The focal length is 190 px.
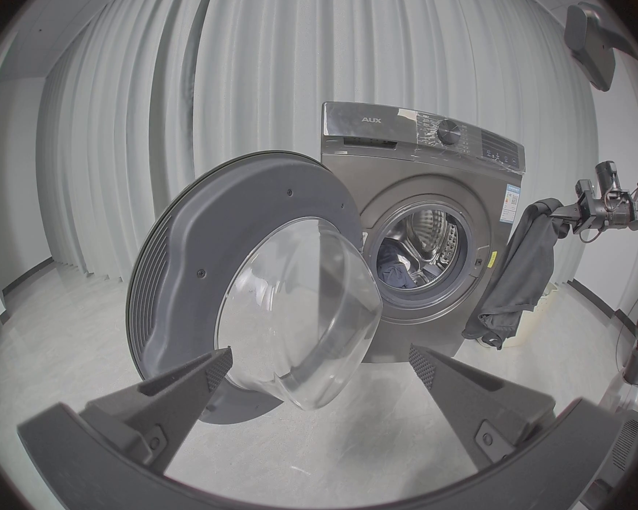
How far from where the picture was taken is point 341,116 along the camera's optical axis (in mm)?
356

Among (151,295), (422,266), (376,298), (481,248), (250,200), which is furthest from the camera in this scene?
(422,266)

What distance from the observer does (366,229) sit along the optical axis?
18.61 inches

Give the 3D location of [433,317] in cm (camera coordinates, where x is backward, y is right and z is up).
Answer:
(-56.2, 38.8, -21.2)

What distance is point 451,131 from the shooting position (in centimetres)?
33.2

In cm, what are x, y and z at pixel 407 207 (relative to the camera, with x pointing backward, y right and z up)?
(-43.4, 22.1, 11.8)

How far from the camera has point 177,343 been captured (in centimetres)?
13.5

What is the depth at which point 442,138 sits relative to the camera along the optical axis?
1.113ft

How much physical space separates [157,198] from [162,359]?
1034 millimetres

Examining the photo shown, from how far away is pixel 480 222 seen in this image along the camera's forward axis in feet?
1.42

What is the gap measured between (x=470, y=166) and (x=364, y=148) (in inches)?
11.01

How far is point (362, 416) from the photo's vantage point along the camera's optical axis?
484 millimetres

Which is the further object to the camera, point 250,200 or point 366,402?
point 366,402

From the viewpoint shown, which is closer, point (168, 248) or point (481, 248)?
point (168, 248)

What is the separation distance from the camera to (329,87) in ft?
2.33

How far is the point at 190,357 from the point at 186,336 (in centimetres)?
2.7

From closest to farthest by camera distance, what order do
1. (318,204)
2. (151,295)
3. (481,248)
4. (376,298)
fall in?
1. (151,295)
2. (318,204)
3. (376,298)
4. (481,248)

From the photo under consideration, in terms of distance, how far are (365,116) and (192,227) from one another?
16.29 inches

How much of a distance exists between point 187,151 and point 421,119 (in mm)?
1055

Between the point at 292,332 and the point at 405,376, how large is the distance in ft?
2.23

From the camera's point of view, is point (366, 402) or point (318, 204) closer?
point (318, 204)

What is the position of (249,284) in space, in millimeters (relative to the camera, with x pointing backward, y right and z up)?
(-185, -71, -30)

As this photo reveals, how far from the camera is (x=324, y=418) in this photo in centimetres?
48.2
